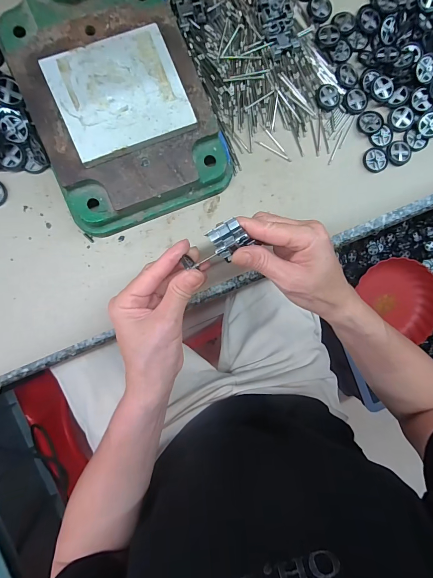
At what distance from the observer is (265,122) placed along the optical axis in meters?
0.328

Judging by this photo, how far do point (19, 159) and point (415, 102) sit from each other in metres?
0.424

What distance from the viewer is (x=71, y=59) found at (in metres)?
0.259

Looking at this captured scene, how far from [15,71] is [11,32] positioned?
0.154 ft

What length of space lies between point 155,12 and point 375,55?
23.8 centimetres

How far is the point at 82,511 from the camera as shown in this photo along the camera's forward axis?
0.285 meters

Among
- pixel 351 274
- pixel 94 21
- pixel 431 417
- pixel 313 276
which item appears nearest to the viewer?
pixel 313 276

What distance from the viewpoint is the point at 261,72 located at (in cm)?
32.5

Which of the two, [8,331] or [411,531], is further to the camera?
[8,331]

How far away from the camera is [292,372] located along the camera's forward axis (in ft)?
1.571

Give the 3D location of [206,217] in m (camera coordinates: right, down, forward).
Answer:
(-0.010, -0.075, 0.322)

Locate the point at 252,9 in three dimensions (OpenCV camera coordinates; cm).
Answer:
(3.7, -29.3, 31.9)

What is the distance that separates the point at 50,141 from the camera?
0.268m

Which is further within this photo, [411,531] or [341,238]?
[341,238]

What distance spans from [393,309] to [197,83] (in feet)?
2.559

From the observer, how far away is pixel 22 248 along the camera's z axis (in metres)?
0.303

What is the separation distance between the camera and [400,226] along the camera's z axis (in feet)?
2.567

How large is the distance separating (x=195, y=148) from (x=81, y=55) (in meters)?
0.119

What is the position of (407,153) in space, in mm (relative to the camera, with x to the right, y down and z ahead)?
(214, -151, 340)

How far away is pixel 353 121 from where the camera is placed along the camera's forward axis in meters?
0.339

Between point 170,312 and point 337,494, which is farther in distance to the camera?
point 337,494

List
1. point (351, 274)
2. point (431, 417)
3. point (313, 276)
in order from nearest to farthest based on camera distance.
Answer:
point (313, 276), point (431, 417), point (351, 274)

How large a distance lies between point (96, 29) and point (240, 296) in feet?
1.345
